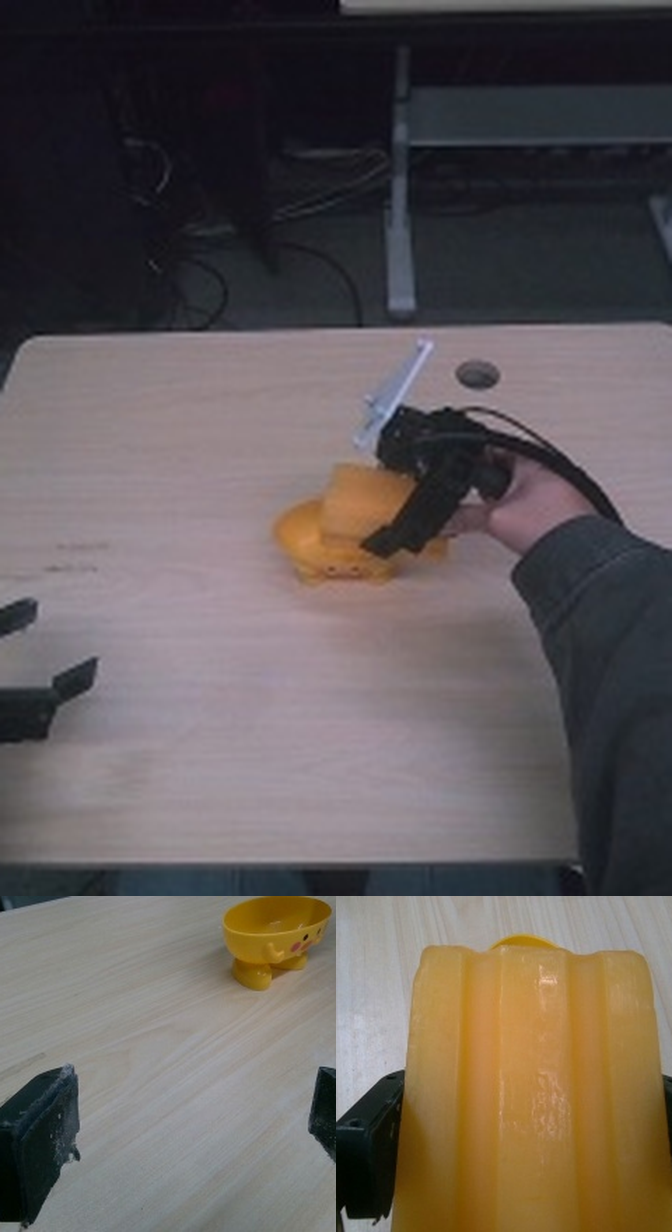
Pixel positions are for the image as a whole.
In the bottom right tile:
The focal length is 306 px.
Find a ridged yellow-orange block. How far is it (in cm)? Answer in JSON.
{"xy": [529, 1078], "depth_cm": 7.6}
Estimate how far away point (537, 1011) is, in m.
0.079
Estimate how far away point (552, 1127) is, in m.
0.074
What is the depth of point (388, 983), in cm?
22.3
